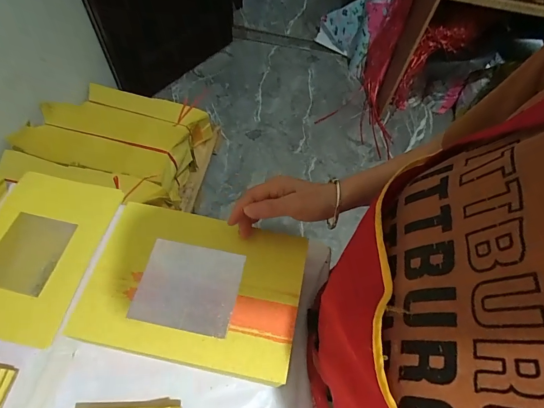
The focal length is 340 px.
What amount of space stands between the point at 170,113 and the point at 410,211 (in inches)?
52.84

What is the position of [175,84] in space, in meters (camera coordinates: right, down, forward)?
(-0.543, -0.674, 1.900)

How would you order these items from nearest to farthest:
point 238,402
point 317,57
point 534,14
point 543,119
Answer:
point 543,119 < point 238,402 < point 534,14 < point 317,57

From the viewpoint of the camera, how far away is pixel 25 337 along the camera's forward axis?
41.0 cm

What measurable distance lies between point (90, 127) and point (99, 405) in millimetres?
990

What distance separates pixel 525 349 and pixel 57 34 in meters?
1.677

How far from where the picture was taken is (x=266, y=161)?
170.0cm

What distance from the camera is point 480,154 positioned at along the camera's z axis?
0.206 m

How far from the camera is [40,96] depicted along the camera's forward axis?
5.118 ft

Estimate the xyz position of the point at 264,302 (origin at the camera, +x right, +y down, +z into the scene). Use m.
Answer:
(-0.008, 0.106, 0.363)

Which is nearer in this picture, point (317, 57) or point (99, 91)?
point (99, 91)

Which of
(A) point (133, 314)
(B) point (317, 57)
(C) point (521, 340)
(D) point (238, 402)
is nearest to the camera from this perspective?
(C) point (521, 340)

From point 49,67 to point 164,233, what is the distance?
4.791ft

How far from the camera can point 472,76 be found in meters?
1.775

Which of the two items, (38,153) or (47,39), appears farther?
(47,39)

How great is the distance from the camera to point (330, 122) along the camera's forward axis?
74.00 inches

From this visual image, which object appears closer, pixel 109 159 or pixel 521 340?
pixel 521 340

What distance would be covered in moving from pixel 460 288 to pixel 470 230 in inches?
1.26

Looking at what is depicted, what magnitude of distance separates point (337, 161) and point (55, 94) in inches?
54.76

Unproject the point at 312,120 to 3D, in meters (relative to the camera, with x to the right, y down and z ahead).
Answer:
(0.221, -0.454, 1.836)

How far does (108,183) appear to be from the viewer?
1.074 metres

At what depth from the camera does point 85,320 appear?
0.339 metres

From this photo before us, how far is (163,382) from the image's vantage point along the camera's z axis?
0.398 m
